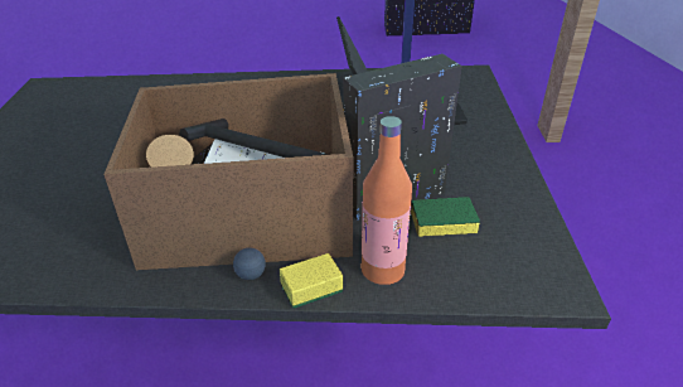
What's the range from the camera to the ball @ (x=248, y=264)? 92.3 centimetres
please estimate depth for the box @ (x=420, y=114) 99.6 centimetres
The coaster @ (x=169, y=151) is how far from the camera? 98.3 centimetres
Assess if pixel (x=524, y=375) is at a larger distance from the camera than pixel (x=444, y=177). yes
